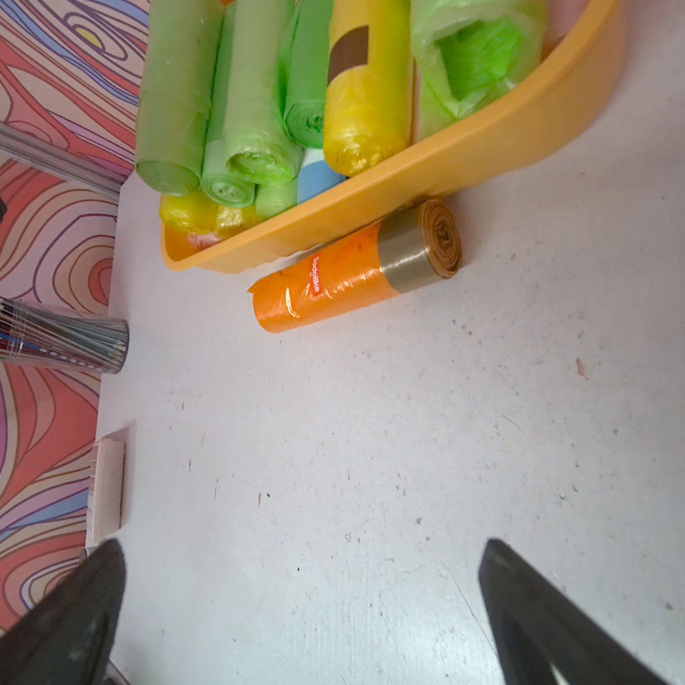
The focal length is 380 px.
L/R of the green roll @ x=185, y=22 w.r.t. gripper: Left.
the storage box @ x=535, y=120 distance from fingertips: 7.0 inches.
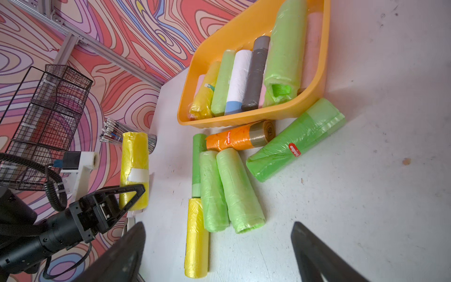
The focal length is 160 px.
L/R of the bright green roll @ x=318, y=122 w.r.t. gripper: Right.
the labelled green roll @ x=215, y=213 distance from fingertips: 8.2 inches.
